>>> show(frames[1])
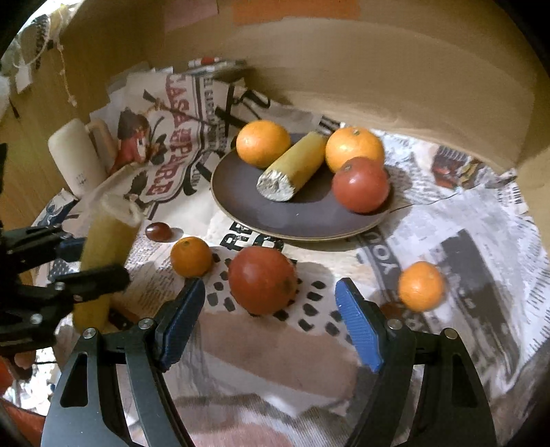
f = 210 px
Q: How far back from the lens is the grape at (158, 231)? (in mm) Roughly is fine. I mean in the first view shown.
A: 187 mm.
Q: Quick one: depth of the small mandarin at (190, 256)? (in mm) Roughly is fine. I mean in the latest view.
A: 150 mm.
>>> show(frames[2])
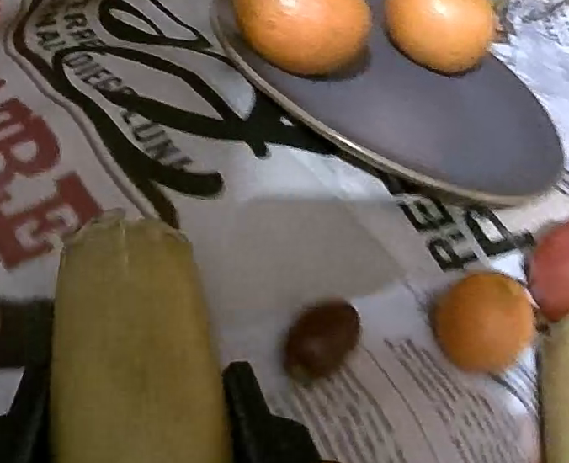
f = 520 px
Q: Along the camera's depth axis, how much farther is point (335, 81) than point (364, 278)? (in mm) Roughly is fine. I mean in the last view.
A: 66 mm.
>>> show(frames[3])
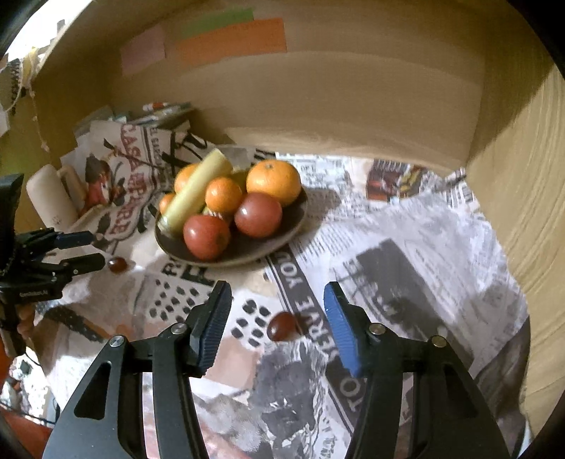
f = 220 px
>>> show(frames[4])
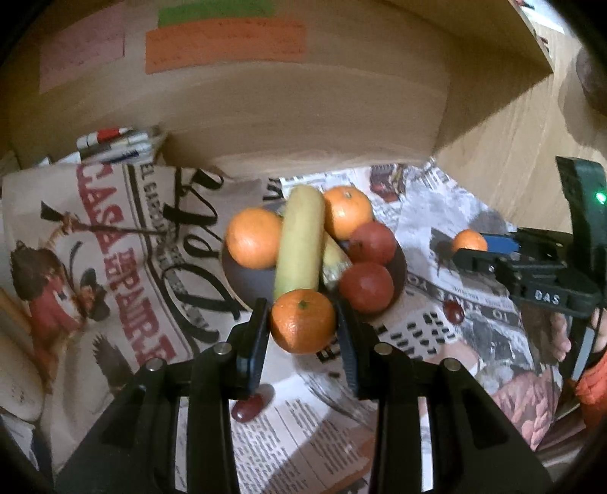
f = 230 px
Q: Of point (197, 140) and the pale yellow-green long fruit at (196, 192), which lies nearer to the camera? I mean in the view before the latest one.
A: The pale yellow-green long fruit at (196, 192).
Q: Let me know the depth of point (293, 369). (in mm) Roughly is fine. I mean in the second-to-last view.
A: 138 mm.
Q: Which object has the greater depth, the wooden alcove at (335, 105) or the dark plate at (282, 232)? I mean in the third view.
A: The wooden alcove.
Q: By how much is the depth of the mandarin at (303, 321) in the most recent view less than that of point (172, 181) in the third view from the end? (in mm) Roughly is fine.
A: 78 mm.
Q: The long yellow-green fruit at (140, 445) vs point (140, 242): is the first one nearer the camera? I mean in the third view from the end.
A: Yes.
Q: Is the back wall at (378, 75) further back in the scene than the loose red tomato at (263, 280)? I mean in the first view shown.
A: Yes.
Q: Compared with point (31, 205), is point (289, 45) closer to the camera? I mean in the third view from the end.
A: No.
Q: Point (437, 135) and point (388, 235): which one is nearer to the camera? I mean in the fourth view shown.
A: Point (388, 235).
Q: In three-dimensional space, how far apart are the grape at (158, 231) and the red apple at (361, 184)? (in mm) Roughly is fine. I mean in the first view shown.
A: 188 mm.
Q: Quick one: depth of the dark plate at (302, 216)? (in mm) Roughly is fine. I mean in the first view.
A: 189 mm.
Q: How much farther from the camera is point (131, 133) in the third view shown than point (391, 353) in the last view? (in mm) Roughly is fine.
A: 200 mm.
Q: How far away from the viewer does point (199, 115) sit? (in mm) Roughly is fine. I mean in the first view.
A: 270 mm.
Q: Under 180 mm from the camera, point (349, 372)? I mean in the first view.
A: Yes.
